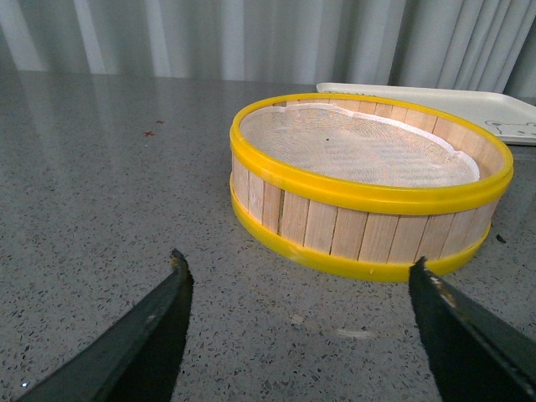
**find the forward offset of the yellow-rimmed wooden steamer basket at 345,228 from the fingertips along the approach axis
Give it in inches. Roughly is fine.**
3 in

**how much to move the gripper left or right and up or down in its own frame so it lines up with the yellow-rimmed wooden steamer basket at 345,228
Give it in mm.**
right: 36 mm and down: 39 mm

